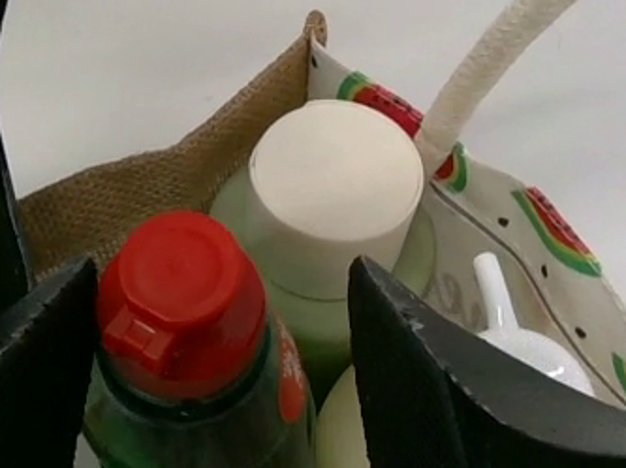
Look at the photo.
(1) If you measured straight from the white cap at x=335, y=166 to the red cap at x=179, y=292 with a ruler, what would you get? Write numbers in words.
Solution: Nine centimetres.
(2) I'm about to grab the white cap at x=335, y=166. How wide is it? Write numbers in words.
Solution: Four centimetres.
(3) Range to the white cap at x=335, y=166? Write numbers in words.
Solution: Twenty centimetres.
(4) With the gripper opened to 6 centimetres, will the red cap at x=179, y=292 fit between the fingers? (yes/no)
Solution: Yes.
